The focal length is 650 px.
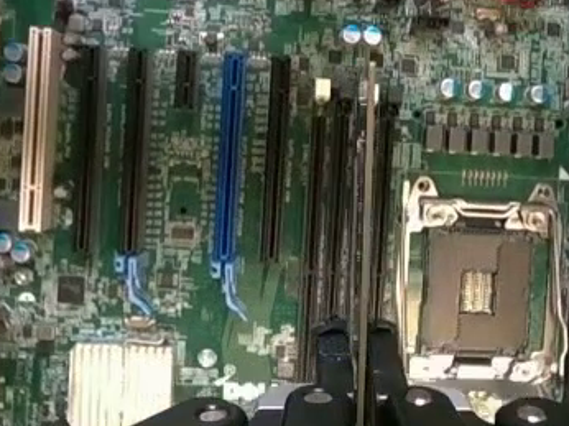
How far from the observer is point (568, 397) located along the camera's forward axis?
0.30 m

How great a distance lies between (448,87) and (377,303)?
0.10 m

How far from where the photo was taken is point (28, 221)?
27.6 centimetres

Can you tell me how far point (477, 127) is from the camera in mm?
293

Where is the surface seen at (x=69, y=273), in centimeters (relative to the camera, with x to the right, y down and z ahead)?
(-9.5, 2.7, 29.3)

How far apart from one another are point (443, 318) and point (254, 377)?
9.0 cm

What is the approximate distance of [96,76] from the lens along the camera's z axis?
27.4 centimetres

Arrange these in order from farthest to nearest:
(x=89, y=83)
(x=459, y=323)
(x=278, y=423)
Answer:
1. (x=459, y=323)
2. (x=89, y=83)
3. (x=278, y=423)

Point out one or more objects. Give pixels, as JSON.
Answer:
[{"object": "ram", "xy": [367, 189]}]

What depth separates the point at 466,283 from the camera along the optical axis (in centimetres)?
29.8

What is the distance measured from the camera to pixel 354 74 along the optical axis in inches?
11.37

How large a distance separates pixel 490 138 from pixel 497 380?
111 millimetres

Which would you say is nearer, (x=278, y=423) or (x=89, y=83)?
(x=278, y=423)

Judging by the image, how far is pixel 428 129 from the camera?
285 millimetres

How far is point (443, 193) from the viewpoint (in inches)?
11.60

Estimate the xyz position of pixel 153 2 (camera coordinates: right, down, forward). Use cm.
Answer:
(-5.8, -9.4, 28.4)

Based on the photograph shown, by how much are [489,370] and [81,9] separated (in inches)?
9.68

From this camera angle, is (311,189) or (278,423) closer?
(278,423)
